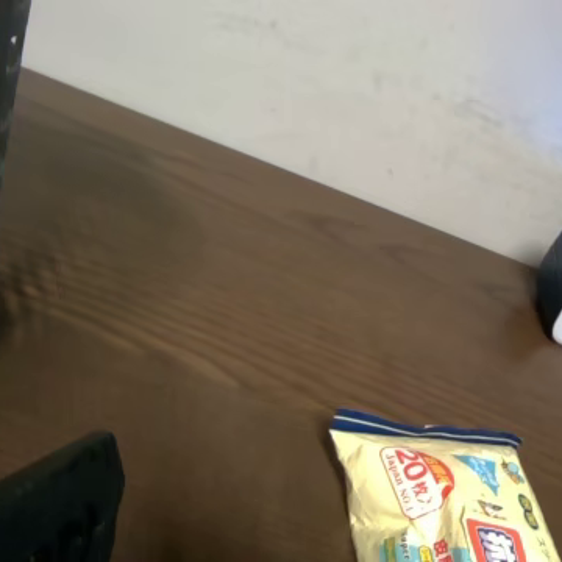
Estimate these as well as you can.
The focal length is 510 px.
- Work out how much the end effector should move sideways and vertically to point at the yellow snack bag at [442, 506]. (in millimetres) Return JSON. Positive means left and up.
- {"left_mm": -43, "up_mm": -139}
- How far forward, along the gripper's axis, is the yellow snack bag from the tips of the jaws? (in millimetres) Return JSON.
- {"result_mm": 106}
